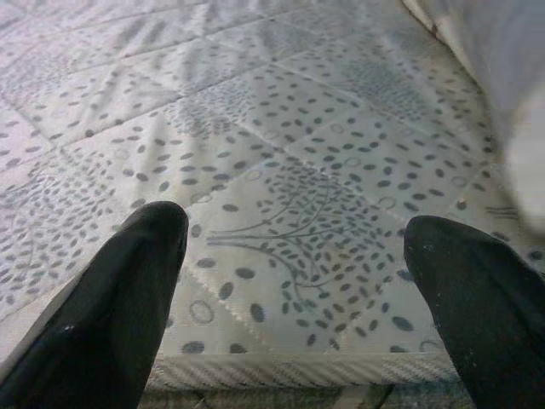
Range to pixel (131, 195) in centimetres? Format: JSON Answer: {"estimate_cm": 20}
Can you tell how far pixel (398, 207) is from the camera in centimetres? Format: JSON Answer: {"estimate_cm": 20}
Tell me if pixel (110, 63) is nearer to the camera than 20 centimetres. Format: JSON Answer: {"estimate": false}
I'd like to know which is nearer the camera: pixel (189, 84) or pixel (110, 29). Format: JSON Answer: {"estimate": "pixel (189, 84)"}
